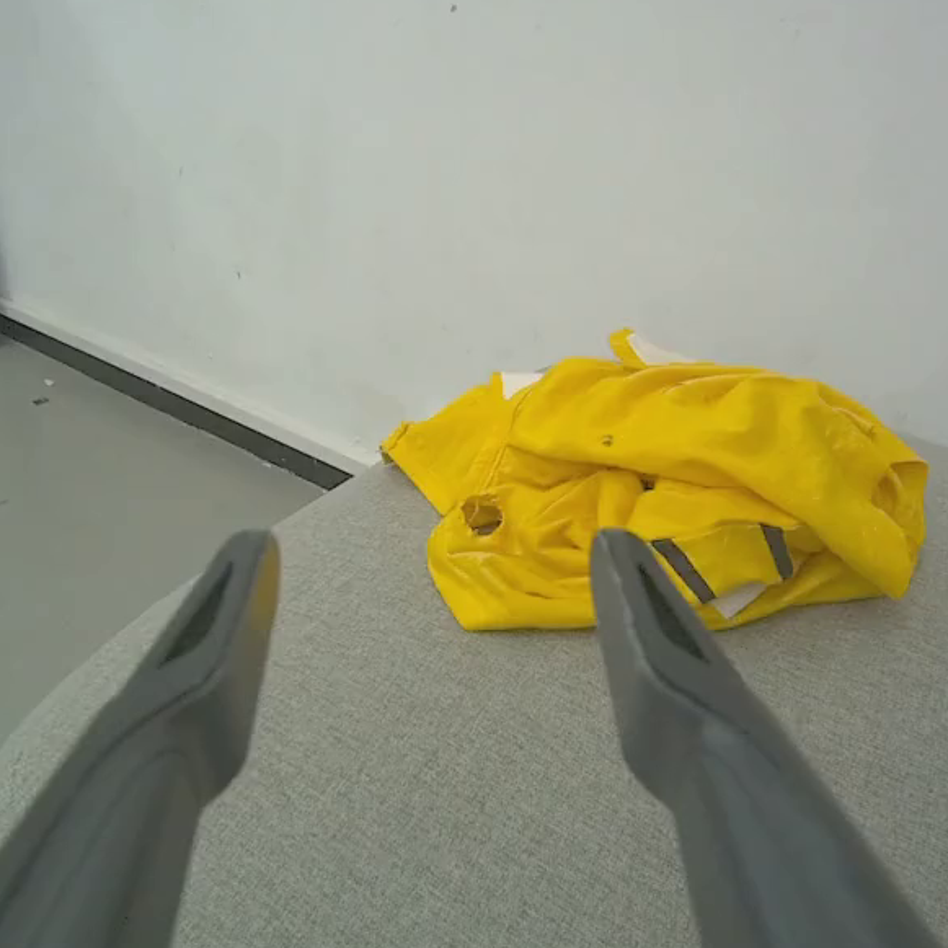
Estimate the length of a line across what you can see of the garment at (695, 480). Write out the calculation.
Actual span ≈ 23.5 cm
Edges: (413, 480), (924, 480)
Apparent span = 924 - 413 = 511 px
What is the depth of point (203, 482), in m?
1.077
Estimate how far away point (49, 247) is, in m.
1.209
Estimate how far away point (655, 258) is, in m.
0.692
